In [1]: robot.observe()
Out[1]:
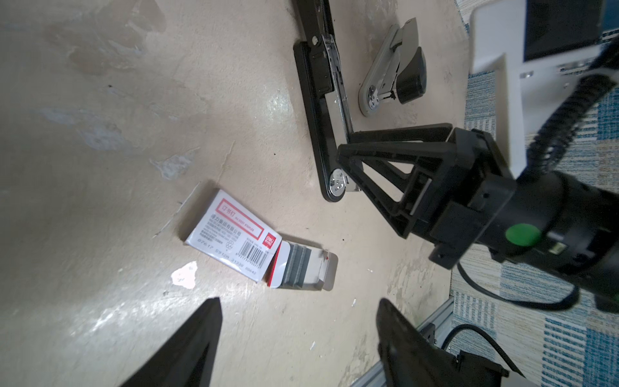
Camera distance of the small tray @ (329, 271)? 23.7 cm
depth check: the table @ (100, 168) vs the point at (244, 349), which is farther The point at (244, 349)
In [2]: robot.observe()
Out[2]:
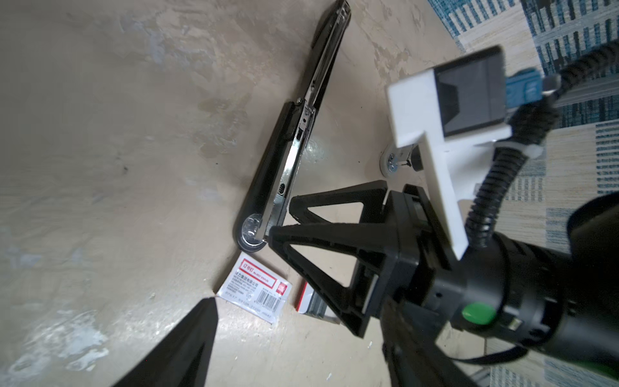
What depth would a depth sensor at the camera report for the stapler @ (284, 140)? 22.5 cm
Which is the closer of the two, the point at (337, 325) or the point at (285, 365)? The point at (285, 365)
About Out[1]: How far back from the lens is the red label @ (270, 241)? 18.0 cm
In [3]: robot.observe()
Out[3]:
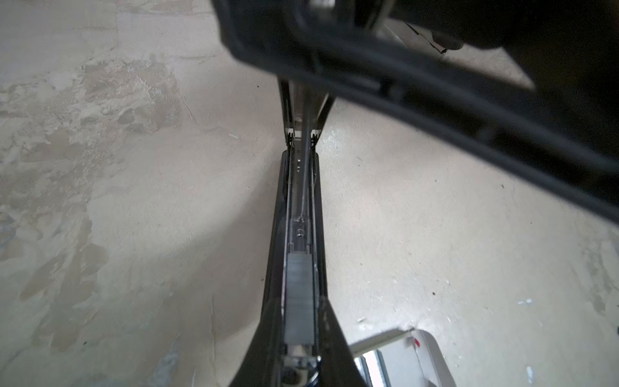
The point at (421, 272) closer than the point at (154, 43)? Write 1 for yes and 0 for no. 1
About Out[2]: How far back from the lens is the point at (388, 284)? 10.9 cm
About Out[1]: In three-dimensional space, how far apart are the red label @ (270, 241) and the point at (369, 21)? 28.8 cm
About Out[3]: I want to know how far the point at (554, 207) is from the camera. 22.5 cm
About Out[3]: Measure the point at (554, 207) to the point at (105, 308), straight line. 40.4 cm
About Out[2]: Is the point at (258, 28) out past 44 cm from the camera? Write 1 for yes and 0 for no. 0
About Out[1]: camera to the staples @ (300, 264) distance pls 21.1 cm
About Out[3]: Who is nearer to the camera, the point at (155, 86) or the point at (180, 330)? The point at (180, 330)
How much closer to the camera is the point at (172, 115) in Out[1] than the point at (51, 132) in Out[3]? 3.1 cm
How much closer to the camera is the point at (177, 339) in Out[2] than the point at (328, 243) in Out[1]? 17.9 cm
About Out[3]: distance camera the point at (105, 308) 14.0 cm
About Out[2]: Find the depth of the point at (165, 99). 17.6 cm
